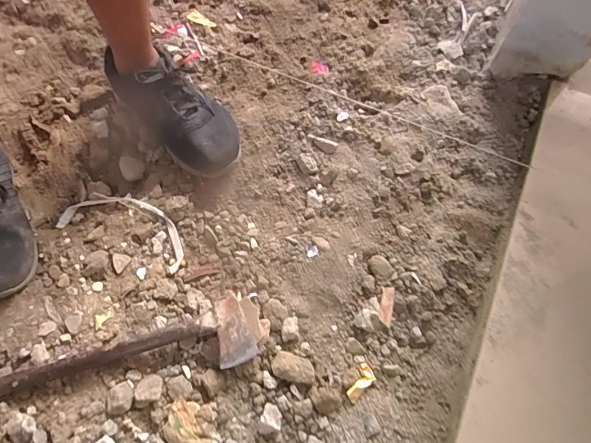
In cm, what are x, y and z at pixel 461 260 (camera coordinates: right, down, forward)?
(22.2, 5.2, 53.5)

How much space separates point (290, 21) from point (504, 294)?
0.603m

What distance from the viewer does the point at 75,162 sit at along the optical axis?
0.599 metres

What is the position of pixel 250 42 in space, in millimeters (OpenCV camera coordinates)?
(-82, -327, 723)

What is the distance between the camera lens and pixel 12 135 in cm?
61.6

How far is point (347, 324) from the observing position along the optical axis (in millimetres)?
499

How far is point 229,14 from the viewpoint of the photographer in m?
0.758

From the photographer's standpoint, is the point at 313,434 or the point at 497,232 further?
the point at 497,232

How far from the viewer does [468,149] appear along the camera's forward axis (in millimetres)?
611

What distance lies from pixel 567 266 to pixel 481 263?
94 mm

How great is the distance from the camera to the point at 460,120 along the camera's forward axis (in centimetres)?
63.4

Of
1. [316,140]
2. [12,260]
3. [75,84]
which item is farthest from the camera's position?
[75,84]

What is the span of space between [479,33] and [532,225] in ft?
1.299

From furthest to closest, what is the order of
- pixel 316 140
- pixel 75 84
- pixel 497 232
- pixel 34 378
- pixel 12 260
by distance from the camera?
1. pixel 75 84
2. pixel 316 140
3. pixel 497 232
4. pixel 12 260
5. pixel 34 378

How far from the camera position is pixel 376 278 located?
1.693 ft

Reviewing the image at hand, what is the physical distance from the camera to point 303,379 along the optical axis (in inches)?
17.69

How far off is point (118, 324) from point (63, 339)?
0.061 metres

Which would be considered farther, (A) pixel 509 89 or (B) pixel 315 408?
(A) pixel 509 89

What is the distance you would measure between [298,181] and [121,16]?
309mm

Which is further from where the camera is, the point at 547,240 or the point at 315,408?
the point at 547,240

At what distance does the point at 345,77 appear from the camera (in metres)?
0.699

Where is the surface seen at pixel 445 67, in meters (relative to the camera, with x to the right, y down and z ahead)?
(0.262, -0.269, 0.701)

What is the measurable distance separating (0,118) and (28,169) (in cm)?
11.4
